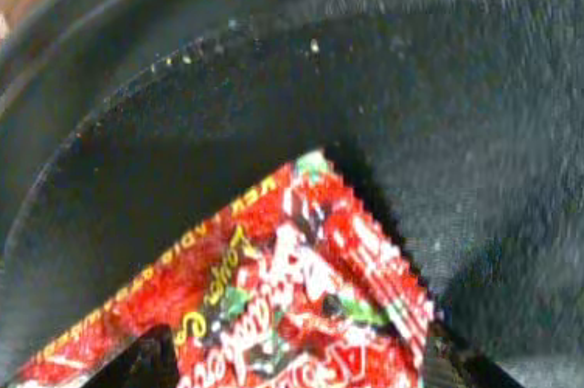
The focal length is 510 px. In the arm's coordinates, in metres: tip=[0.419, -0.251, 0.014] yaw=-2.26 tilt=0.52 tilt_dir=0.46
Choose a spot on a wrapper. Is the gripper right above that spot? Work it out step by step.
Wrapper: at (271, 309)
Going straight down, the gripper lands at: (302, 345)
Offset right in the picture ≈ -0.007 m
Offset up in the picture ≈ 0.006 m
Picture right, in the arm's axes = (cos(yaw), sin(yaw)) = (cos(-2.26), sin(-2.26)) = (-0.636, -0.772)
Picture up, in the arm's axes = (-sin(yaw), cos(yaw)) = (0.772, -0.636)
Move = offset right × picture right + offset up × picture up = -0.007 × (-0.636, -0.772) + 0.006 × (0.772, -0.636) = (0.009, 0.002) m
Target = tip + move = (0.419, -0.251) + (0.009, 0.002) = (0.428, -0.249) m
Length of the move = √(0.009² + 0.002²) = 0.009 m
Lined up (within 0.02 m)? 0.009 < 0.02, so yes
